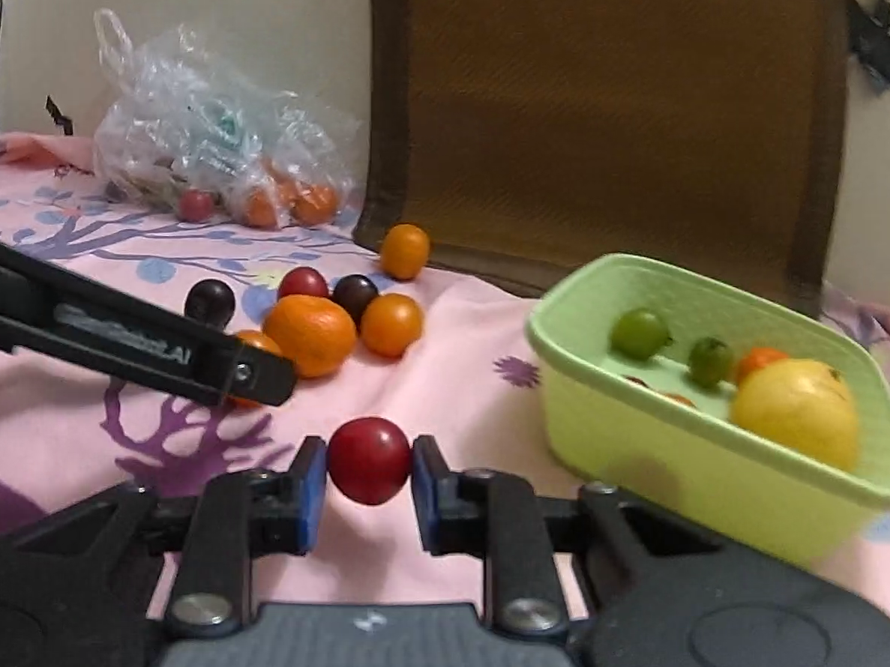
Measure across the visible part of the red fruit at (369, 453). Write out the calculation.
True size ≈ 2.2 cm
Edges: (369, 417), (369, 506)
Apparent size = 506 − 417 = 89 px
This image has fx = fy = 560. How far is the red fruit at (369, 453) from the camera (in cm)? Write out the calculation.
Distance from the camera = focal length × true size / apparent size = 560 × 2.2 / 89 = 13.8 cm
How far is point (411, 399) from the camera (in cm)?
22.8
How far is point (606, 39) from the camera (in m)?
0.33
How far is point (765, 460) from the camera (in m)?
0.13
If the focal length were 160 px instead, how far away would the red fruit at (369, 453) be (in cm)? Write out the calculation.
Distance from the camera = focal length × true size / apparent size = 160 × 2.2 / 89 = 4.0 cm
